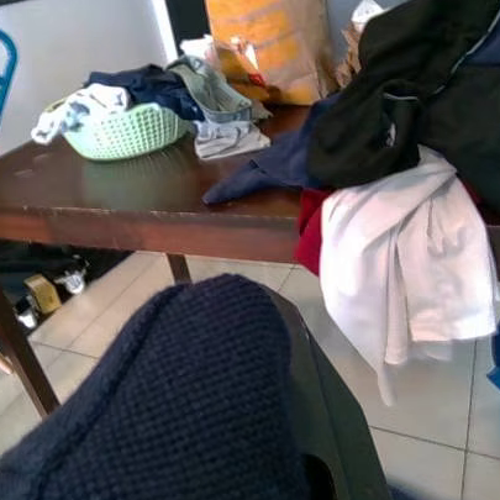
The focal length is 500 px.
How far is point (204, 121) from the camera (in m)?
0.752
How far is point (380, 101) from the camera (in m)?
0.444
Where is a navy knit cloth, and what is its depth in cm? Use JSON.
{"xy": [173, 437], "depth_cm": 6.0}
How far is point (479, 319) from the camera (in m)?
0.425
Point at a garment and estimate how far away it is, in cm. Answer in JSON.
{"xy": [406, 261], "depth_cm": 43.4}
